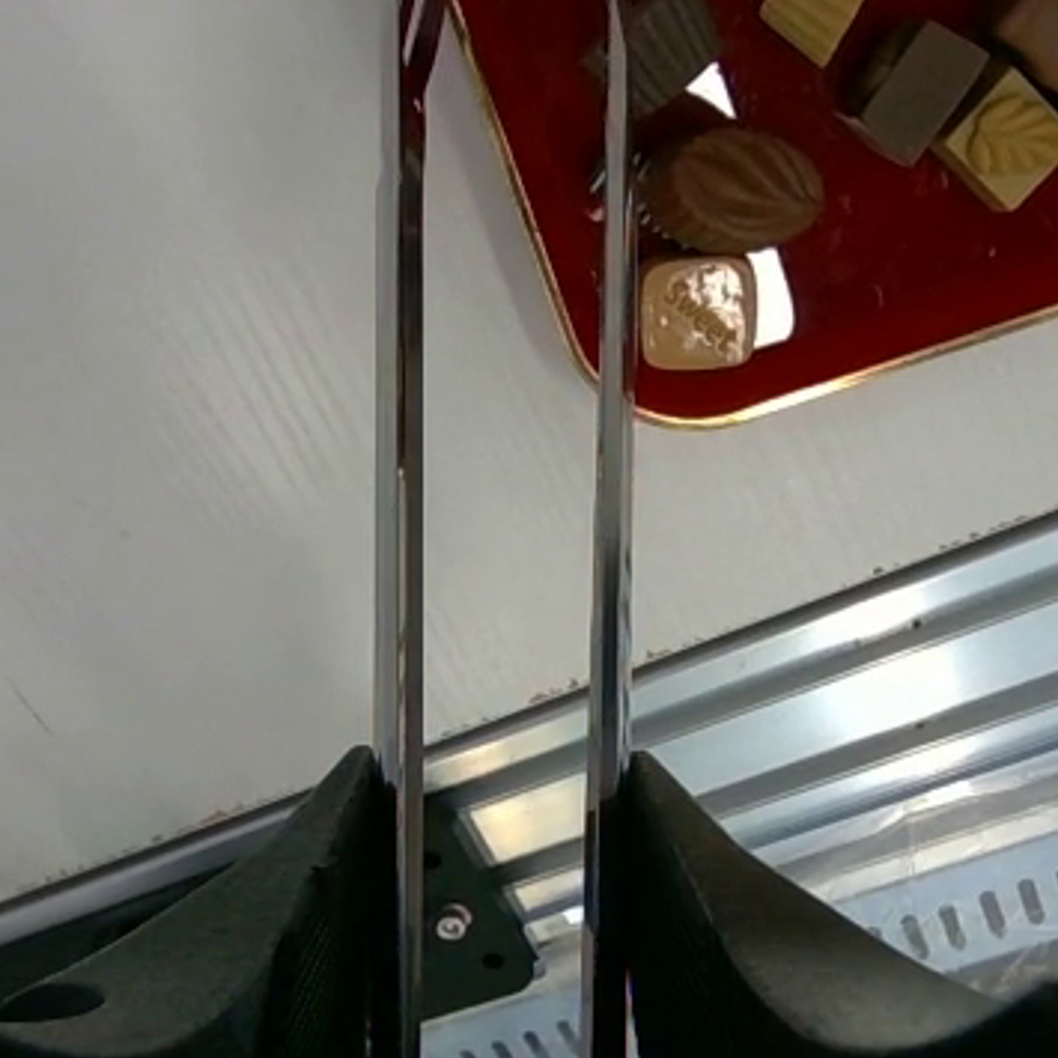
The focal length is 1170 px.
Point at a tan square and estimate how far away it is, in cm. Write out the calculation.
Position in the image: (1008, 144)
Edges: (969, 108), (1047, 176)
Size in pixels = √((1047 − 969)² + (176 − 108)²) = 103 px
Actual size ≈ 2.1 cm
Depth = focal length × actual size ÷ size in pixels = 1170 × 2.1 ÷ 103 = 23.9 cm
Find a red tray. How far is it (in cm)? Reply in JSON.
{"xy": [910, 272], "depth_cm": 25.0}
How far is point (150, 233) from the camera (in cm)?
26.1
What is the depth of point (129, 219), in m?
0.260
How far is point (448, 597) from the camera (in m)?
0.299
